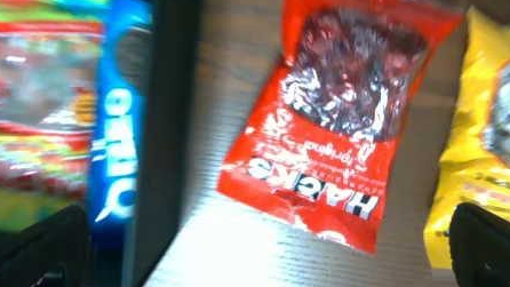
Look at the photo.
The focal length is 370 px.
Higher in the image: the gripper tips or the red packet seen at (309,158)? the red packet seen at (309,158)
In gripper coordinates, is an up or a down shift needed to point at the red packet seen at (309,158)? down
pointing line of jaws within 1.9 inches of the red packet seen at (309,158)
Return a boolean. false
